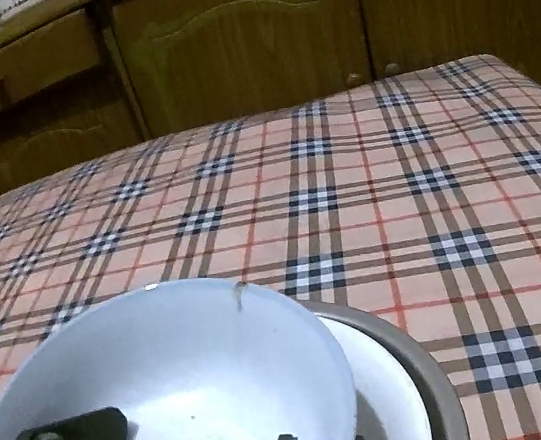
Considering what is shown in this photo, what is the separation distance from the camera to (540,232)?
30.0 centimetres

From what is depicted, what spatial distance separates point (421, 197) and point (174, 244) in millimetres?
202

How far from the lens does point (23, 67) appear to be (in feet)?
2.36

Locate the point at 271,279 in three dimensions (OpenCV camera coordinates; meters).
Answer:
(0.000, 0.040, 0.331)

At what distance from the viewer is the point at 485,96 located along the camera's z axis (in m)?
0.51

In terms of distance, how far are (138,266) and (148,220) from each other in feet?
0.24

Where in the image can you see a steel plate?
(435, 387)

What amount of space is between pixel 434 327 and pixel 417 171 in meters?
0.19

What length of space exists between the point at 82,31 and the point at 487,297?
27.05 inches

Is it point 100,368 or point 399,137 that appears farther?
point 399,137

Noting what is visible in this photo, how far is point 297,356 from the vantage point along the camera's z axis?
15.5 cm

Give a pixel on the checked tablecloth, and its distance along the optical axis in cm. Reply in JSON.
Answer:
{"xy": [510, 261], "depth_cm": 28.3}

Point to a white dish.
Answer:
(389, 394)

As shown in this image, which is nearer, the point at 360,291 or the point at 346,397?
the point at 346,397

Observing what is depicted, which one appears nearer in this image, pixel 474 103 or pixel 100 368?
pixel 100 368

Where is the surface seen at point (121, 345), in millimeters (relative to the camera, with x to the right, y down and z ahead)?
(-59, 47, 182)

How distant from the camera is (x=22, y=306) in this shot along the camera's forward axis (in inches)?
15.51

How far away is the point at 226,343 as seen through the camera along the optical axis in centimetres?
17.8

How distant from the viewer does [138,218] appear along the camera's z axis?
0.46 metres

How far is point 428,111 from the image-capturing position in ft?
1.68
